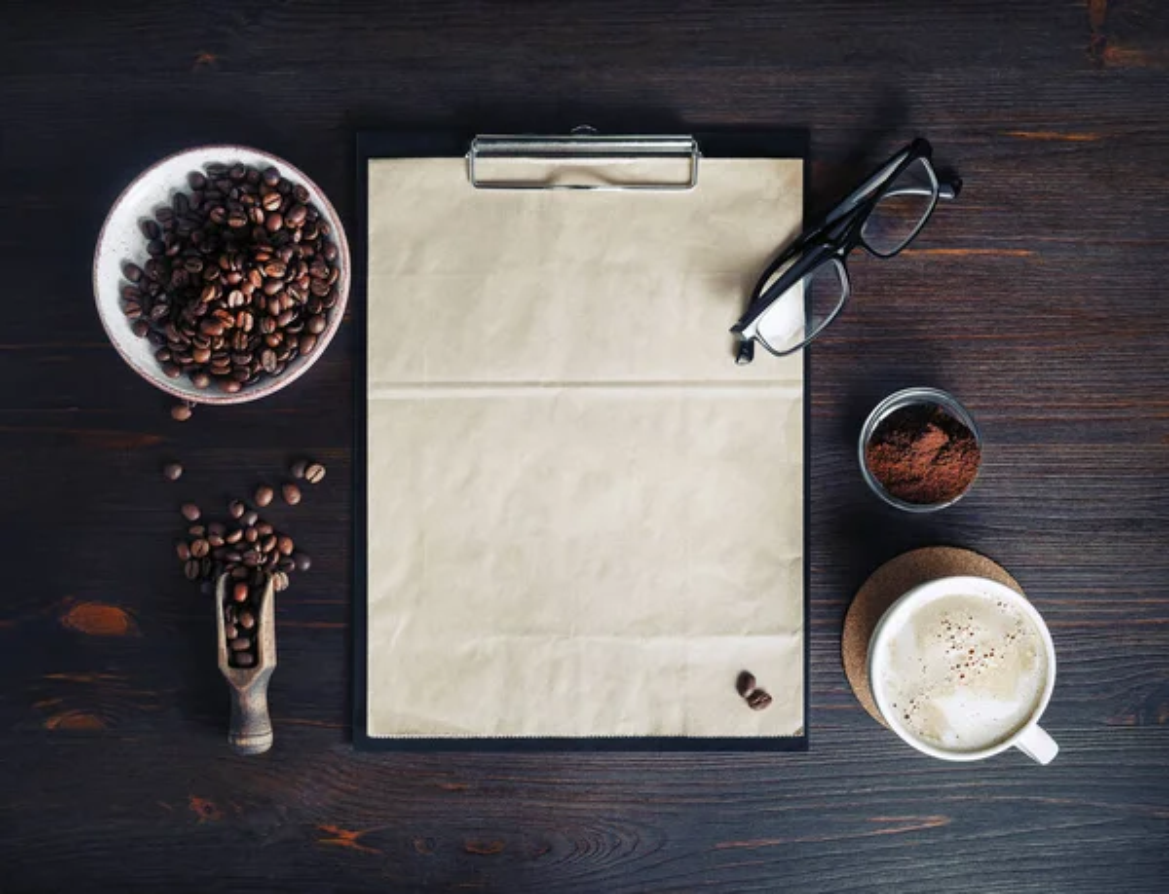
The estimated depth of the clipboard located at <480, 178> from the camera is 728 millimeters.
The eyeglasses are at a depth of 694 millimeters.
Judging by eye, the ceramic bowl located at <133, 250> is 703 millimeters from the camera.
Relative to the camera, the metal clip on clipboard located at <583, 152> sits at a depth of 724 millimeters.
From the lens, the blank beige paper is about 730 millimeters away.
